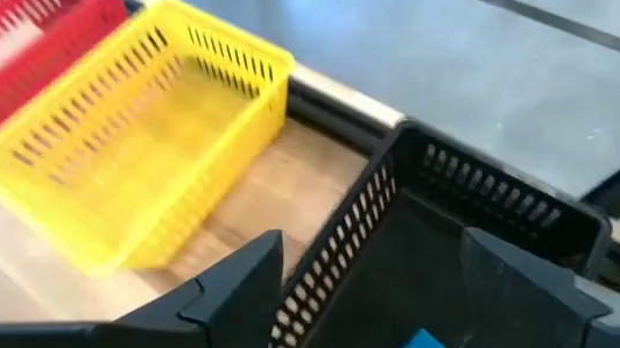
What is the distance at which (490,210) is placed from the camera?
0.657ft

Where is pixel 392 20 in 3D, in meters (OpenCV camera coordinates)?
(0.320, -0.593, 1.443)

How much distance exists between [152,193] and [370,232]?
0.145m

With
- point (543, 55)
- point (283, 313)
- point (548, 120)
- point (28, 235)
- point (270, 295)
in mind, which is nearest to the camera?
point (270, 295)

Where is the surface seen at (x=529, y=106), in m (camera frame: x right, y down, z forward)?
(0.735, -0.226, 1.206)

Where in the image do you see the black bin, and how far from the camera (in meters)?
[450,238], 0.216 meters

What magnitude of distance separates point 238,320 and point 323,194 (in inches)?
6.80

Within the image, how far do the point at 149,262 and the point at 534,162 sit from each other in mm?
1199

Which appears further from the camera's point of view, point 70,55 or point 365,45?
point 365,45

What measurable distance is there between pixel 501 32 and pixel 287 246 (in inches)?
57.84

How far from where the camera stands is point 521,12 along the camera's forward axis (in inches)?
55.27

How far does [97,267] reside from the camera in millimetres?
175

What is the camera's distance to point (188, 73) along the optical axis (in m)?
0.292

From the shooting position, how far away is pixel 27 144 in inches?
9.07

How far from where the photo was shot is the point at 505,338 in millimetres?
78

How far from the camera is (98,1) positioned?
10.57 inches

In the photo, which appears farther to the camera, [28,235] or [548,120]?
[548,120]

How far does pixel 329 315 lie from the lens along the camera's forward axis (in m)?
0.207
